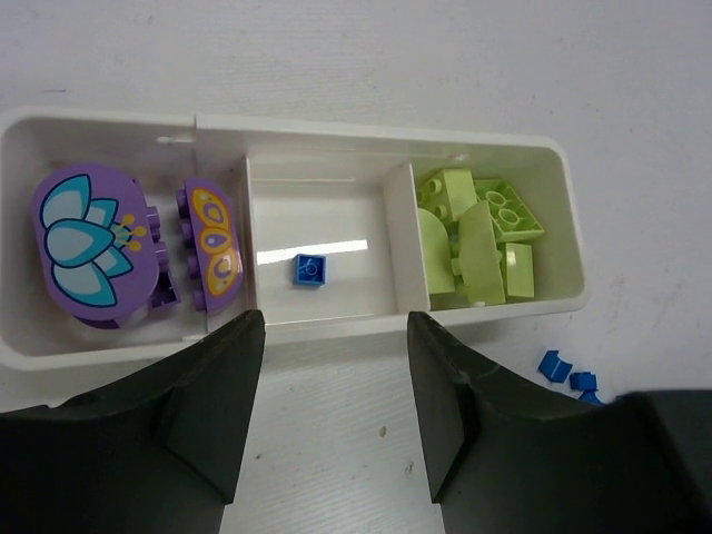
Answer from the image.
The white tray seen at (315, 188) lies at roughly ten inches from the camera.
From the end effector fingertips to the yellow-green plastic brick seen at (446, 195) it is five inches.
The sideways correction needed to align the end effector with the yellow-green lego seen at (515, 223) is four inches right.
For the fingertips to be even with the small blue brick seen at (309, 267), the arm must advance three inches.
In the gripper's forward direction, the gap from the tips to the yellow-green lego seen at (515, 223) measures four inches.
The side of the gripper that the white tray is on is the left.
